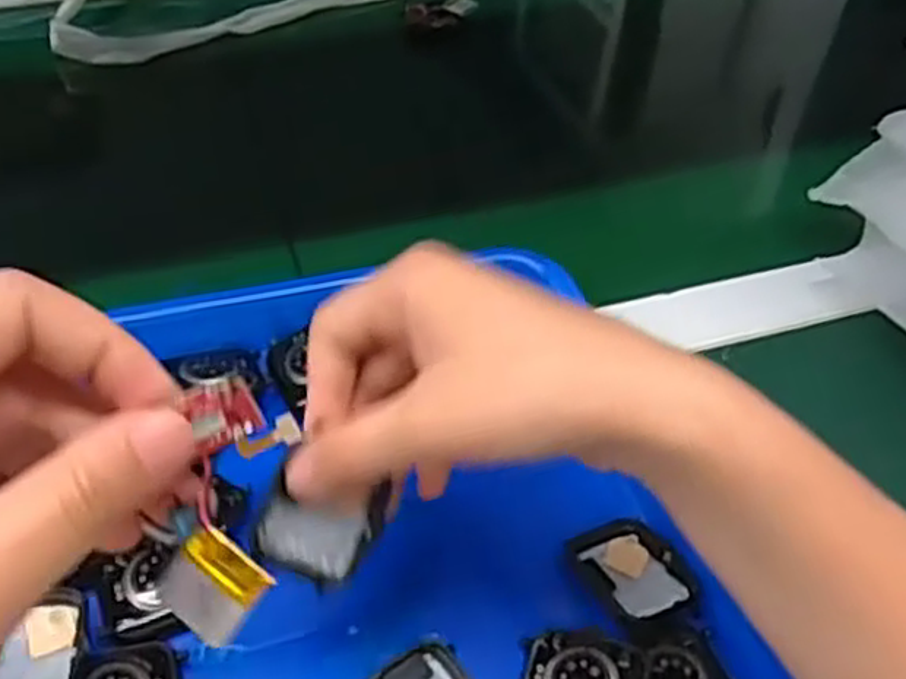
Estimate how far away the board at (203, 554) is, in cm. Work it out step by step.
Endpoints: (243, 382), (208, 647)
Actual size ≈ 5.6 cm
Size in pixels = √((243 - 208)² + (647 - 382)²) = 267 px
Focal length ≈ 980 px
Depth = focal length × actual size / size in pixels = 980 × 5.6 / 267 = 20.6 cm
